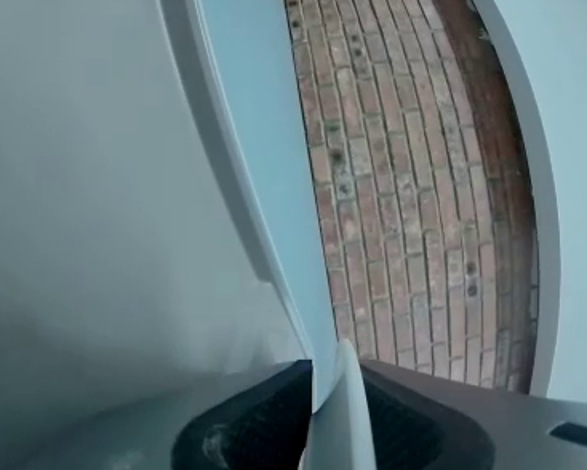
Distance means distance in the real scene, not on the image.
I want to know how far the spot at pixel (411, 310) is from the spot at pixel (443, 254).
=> about 0.194 m
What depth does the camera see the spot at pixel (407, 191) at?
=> about 0.640 m
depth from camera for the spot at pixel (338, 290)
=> about 0.687 m
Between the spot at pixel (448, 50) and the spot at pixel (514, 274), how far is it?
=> about 0.766 m
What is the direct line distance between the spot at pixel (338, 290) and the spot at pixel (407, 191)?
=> about 0.353 m
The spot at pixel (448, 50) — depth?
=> about 0.586 m
